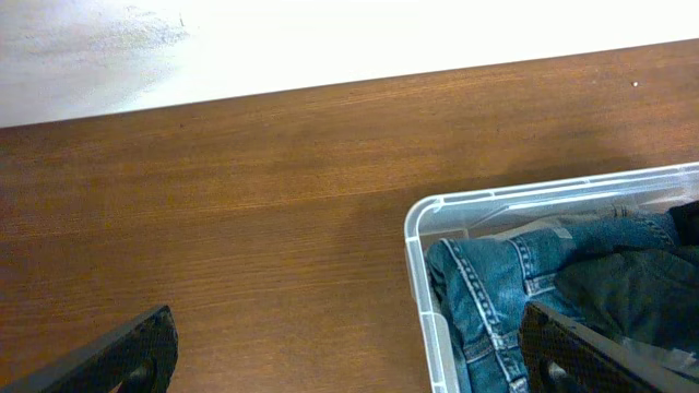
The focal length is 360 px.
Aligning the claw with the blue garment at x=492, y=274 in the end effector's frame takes 122 millimeters right and 121 millimeters down.
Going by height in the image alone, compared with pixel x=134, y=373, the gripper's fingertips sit higher.
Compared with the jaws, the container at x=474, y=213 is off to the right.
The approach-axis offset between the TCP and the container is 219 millimeters.
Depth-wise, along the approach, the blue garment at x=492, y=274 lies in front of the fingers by 173 millimeters.
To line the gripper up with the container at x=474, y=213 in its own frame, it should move 116 millimeters right and 86 millimeters down.
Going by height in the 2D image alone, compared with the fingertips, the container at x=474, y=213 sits higher.
